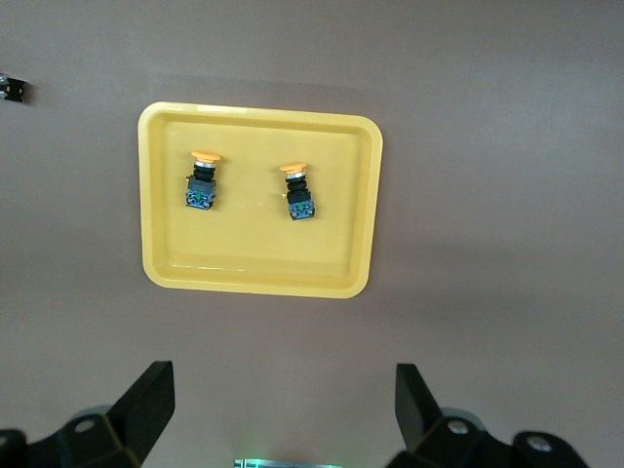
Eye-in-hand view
**I need the actual distance from the point at (306, 290) to the point at (12, 272), not the on-screen one. I need it in centimeters.**
46.1 cm

**I need the actual distance from the point at (446, 363) to the point at (584, 446), not the on-screen one. I need it in centimeters.**
30.9 cm

**I need the actual distance from the point at (374, 417) to the point at (469, 189), not the on-screen one. I need it in centimeters.**
41.3 cm

**Which is closest to the camera between the point at (469, 189) and the point at (584, 446)?**
the point at (469, 189)

**Depth to the point at (446, 363), please. I need it in centimeters.**
62.5 cm

**The point at (306, 290) — depth (centimeters)?**
57.0 cm

**Would you say the point at (382, 383) sits under 100 cm away from the camera?**
yes

